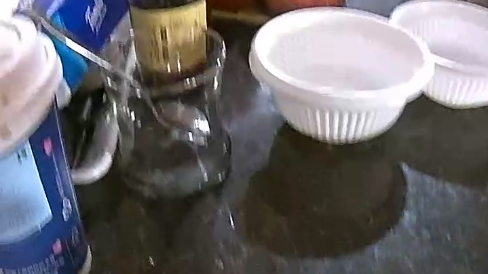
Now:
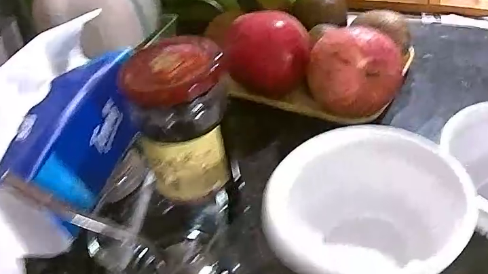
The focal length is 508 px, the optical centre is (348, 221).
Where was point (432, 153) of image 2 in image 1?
[387, 26]
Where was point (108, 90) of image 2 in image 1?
out of view
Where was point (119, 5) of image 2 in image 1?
out of view
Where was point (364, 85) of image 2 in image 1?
out of view
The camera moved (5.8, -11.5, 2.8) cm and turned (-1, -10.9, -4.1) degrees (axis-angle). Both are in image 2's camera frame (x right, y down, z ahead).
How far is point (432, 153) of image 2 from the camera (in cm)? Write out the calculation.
Same point in image 1: (387, 26)
Lens distortion: too large to triangulate
Depth by eye ≈ 35.3 cm
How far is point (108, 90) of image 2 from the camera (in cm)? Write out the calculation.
Same point in image 1: out of view, so can't triangulate
Depth by eye ≈ 34.7 cm
